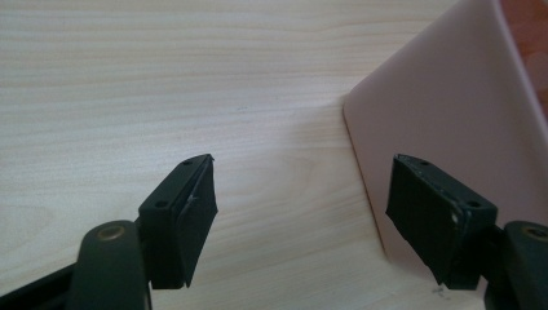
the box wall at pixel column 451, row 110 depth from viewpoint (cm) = 14.6
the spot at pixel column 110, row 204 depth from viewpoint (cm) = 17.1
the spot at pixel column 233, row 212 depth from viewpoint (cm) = 19.0
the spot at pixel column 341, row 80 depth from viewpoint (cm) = 23.1
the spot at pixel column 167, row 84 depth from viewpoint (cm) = 19.3
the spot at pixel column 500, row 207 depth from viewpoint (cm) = 11.7
